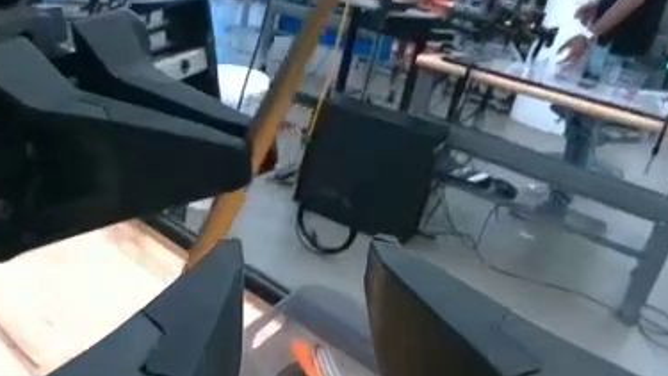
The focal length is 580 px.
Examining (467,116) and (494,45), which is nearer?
(494,45)

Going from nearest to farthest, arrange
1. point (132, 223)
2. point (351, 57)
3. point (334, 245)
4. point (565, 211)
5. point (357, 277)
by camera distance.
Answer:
point (132, 223), point (357, 277), point (334, 245), point (565, 211), point (351, 57)

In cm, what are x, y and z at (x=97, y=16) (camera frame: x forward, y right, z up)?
(18.1, -7.9, 5.7)

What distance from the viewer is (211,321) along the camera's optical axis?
7.0 cm

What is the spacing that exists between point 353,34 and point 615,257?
1.834 m

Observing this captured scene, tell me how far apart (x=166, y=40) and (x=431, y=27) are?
2.954 m

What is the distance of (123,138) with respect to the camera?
0.473ft

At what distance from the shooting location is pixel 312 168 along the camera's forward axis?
2.661 meters

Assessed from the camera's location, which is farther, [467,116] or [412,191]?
[467,116]

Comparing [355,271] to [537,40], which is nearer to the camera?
[355,271]

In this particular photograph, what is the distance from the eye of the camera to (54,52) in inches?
6.85

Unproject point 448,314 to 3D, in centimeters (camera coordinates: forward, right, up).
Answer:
(7.8, 1.4, -1.6)

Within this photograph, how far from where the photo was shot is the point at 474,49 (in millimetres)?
2850

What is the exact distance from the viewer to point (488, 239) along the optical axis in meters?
3.082

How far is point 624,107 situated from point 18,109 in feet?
8.605

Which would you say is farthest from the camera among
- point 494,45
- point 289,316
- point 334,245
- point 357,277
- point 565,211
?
point 565,211

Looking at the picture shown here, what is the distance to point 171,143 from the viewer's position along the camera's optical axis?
144mm

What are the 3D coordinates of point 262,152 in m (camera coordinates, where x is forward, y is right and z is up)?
(0.148, -0.019, 0.009)

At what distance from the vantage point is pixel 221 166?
14.5 centimetres

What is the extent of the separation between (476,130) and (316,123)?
0.737 meters

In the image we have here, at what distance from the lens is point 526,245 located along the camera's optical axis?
3125 millimetres

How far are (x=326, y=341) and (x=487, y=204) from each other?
2831 mm

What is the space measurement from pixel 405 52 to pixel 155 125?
3136 millimetres
